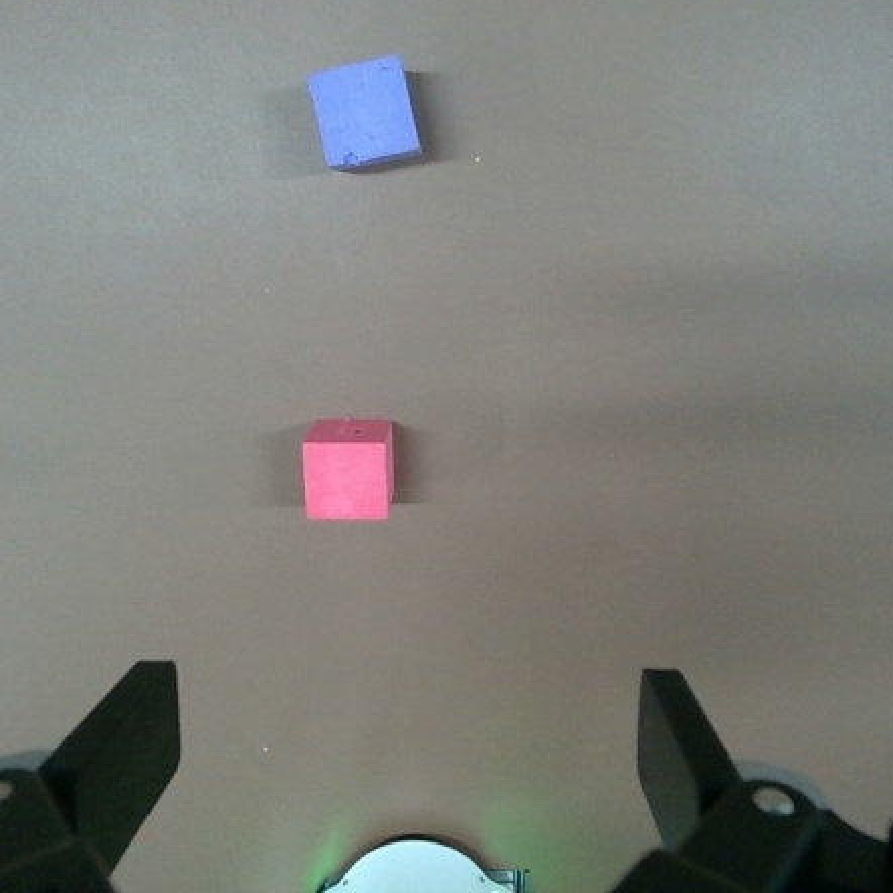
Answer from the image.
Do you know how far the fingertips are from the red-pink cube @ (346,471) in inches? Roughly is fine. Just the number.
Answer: 16
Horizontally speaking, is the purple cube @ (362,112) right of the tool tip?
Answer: No.
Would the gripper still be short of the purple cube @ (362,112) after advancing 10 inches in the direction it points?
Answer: Yes.
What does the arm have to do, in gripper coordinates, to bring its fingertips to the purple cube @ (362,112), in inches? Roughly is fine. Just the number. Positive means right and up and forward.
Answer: -2, 9, 14
